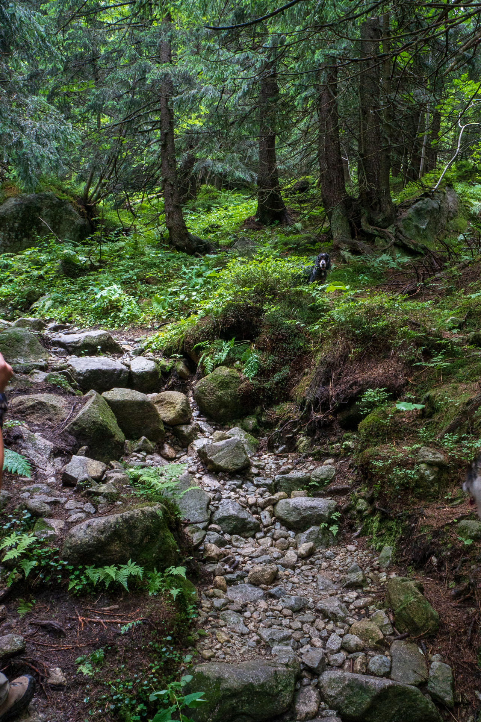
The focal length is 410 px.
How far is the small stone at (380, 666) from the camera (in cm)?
279.3
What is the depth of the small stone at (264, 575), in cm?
366.0
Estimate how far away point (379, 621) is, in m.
3.098
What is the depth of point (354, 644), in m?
2.961
